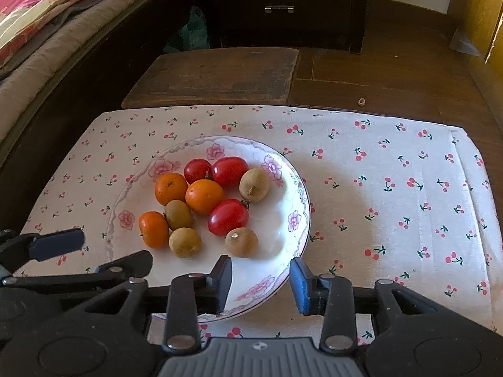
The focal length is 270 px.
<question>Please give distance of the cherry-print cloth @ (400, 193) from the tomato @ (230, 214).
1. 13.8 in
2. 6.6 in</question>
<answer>2</answer>
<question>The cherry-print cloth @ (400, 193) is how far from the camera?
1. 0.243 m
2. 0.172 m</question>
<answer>1</answer>
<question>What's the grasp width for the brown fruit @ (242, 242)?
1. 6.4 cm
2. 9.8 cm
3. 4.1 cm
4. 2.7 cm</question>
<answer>4</answer>
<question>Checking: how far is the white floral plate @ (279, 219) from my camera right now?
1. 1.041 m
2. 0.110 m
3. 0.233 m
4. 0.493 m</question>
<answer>3</answer>
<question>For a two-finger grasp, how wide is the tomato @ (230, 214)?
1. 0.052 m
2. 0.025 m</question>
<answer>2</answer>
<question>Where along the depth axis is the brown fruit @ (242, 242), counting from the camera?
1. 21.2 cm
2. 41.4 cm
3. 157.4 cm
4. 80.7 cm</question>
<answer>1</answer>
